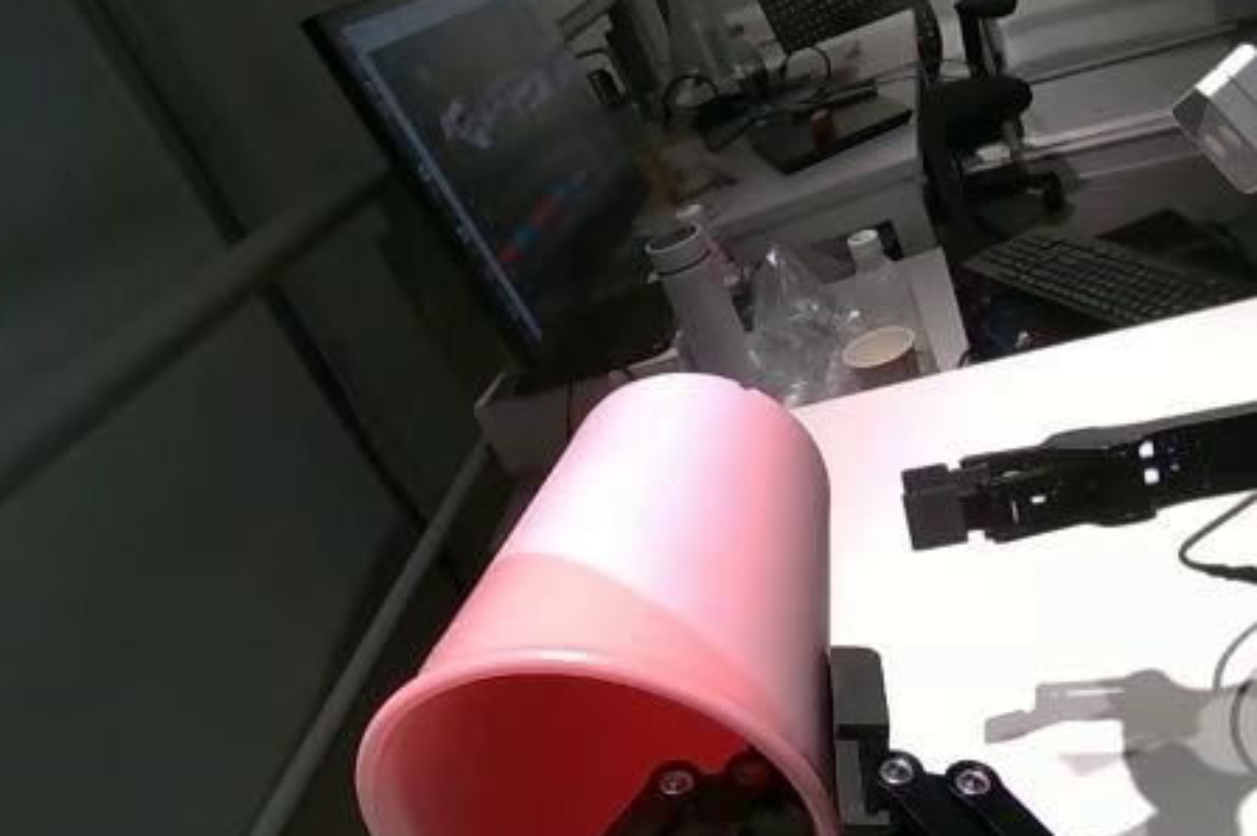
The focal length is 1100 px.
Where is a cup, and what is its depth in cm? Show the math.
Pixel: (882, 357)
Edges: (846, 366), (914, 349)
Size in pixels = √((914 - 846)² + (366 - 349)²) = 70 px
True size ≈ 6.5 cm
Depth = focal length · true size / size in pixels = 1100 · 6.5 / 70 = 102.1 cm
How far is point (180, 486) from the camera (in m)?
1.122
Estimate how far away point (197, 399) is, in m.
1.183
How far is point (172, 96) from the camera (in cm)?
129.7
